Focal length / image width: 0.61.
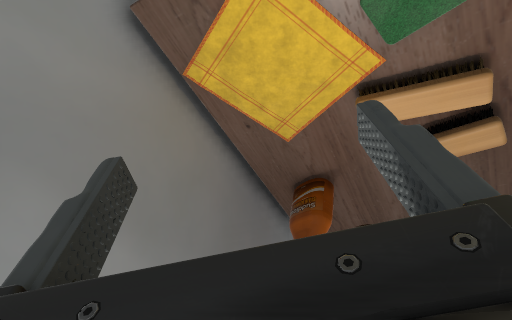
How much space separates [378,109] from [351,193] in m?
0.494

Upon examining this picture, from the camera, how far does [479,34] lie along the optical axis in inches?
13.93

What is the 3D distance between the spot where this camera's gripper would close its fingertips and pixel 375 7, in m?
0.263

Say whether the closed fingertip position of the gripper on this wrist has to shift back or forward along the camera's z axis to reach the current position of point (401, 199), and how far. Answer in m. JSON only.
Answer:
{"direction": "back", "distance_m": 0.041}

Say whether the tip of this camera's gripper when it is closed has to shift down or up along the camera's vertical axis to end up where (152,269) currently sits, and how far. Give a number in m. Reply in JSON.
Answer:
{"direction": "down", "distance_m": 0.029}

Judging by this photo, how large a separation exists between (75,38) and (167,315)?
387mm

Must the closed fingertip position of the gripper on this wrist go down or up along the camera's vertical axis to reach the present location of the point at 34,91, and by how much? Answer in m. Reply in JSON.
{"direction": "up", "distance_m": 0.060}

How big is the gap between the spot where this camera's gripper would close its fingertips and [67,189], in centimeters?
24.4

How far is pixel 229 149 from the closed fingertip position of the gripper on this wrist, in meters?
0.428

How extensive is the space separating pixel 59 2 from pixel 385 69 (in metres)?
0.387

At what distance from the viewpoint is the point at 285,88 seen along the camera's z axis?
0.456m

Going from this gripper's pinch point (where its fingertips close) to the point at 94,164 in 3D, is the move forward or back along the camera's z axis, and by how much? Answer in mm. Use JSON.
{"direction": "forward", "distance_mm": 192}

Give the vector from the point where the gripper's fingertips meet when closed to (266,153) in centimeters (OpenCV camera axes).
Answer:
(2.6, -0.6, 41.5)

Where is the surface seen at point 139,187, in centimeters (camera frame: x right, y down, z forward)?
(-14.2, 3.4, 39.0)

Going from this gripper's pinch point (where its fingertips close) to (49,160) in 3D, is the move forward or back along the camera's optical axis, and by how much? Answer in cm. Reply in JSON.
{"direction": "forward", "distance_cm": 15.3}

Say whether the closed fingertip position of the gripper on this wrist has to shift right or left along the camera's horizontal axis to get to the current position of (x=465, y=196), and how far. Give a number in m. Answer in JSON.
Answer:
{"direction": "right", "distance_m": 0.061}

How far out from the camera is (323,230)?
20.68 inches

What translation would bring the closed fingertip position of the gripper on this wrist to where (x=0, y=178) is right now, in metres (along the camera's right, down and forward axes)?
(-0.208, 0.021, 0.116)

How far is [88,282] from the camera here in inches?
2.69

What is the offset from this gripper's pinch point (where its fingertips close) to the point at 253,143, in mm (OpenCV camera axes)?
(3, -23, 402)
